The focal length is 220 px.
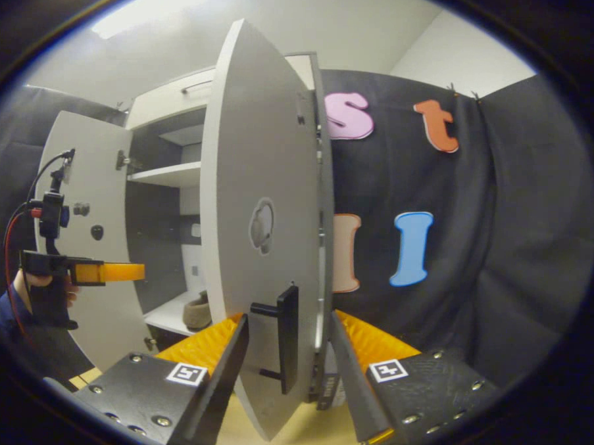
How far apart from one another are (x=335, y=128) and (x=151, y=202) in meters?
0.663

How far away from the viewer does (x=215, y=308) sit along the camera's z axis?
133 millimetres

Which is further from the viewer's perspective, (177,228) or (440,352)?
(177,228)

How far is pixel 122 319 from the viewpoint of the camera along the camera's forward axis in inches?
14.23

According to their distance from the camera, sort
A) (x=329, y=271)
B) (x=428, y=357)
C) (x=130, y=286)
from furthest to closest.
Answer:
(x=130, y=286)
(x=329, y=271)
(x=428, y=357)

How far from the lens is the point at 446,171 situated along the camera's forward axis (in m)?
0.620

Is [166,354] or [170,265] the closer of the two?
[166,354]

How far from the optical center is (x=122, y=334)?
0.340 metres

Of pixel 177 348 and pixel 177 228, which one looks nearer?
pixel 177 348

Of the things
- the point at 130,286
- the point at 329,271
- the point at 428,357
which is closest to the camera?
the point at 428,357

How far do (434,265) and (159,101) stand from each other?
1052 mm

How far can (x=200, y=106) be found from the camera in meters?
0.385

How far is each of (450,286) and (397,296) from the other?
0.240 meters

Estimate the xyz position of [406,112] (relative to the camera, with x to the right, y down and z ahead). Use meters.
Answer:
(0.434, -0.489, 0.641)

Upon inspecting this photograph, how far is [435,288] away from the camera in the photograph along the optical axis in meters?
0.640

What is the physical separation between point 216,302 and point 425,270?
0.739m

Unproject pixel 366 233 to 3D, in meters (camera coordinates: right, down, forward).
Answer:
(0.222, 0.037, 0.655)

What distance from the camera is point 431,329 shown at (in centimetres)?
65.9

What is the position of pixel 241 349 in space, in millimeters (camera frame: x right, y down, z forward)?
(-34, 91, 108)

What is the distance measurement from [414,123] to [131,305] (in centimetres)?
116.4

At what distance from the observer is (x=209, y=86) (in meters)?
0.380

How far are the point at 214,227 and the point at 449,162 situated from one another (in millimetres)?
840

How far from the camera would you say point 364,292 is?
0.670 metres
